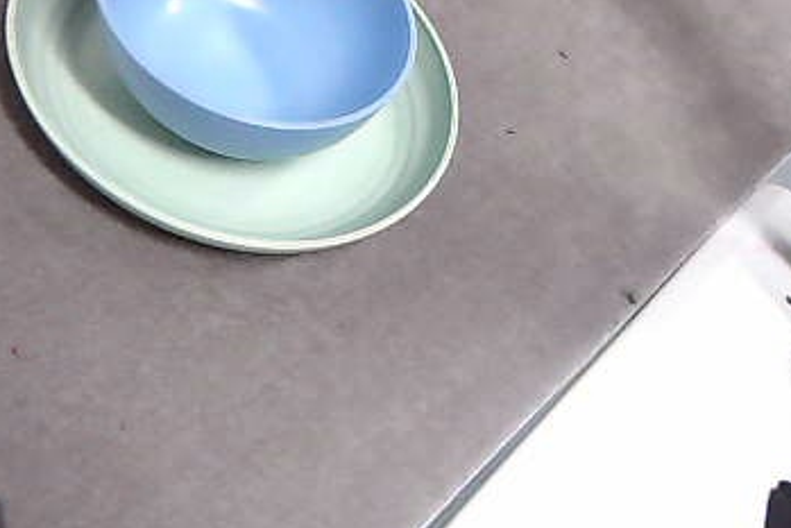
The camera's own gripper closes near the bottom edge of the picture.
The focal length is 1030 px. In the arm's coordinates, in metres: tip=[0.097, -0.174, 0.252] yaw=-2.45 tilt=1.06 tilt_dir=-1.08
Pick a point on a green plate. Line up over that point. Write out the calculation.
Green plate: at (329, 198)
Where the gripper would land: below the image
Offset right in the image ≈ 0.047 m
Offset up in the image ≈ 0.252 m
Image right, in the arm's axes = (cos(yaw), sin(yaw)) = (cos(-2.45), sin(-2.45)) = (-0.770, -0.638)
Image up, in the arm's axes = (-sin(yaw), cos(yaw)) = (0.638, -0.770)
Move = offset right × image right + offset up × image up = 0.047 × (-0.770, -0.638) + 0.252 × (0.638, -0.770) = (0.125, -0.224) m
Target = tip + move = (0.097, -0.174) + (0.125, -0.224) = (0.222, -0.398) m
Length of the move = √(0.125² + (-0.224)²) = 0.257 m
Lined up before moving (within 0.02 m)? 0.257 ≥ 0.02, so no
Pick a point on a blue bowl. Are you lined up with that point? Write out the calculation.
Blue bowl: at (264, 30)
Where the gripper would land: below the image
Offset right in the image ≈ 0.008 m
Offset up in the image ≈ 0.339 m
Image right, in the arm's axes = (cos(yaw), sin(yaw)) = (cos(-2.45), sin(-2.45)) = (-0.770, -0.638)
Image up, in the arm's axes = (-sin(yaw), cos(yaw)) = (0.638, -0.770)
Move = offset right × image right + offset up × image up = 0.008 × (-0.770, -0.638) + 0.339 × (0.638, -0.770) = (0.210, -0.266) m
Target = tip + move = (0.097, -0.174) + (0.210, -0.266) = (0.307, -0.440) m
Length of the move = √(0.210² + (-0.266)²) = 0.339 m
Lined up (within 0.02 m)? 0.339 ≥ 0.02, so no
